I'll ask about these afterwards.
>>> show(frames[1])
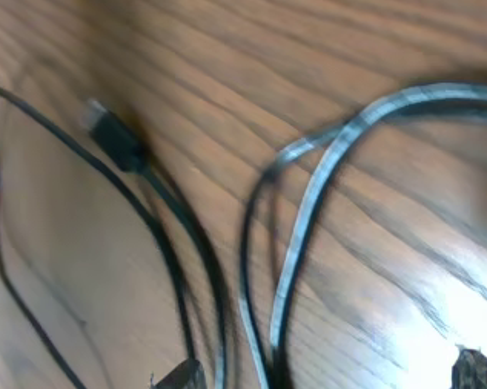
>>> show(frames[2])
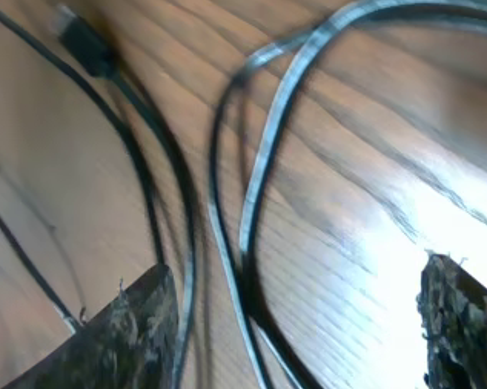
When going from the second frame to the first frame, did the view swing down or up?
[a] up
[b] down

[a] up

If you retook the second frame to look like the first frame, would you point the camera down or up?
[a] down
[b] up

[b] up

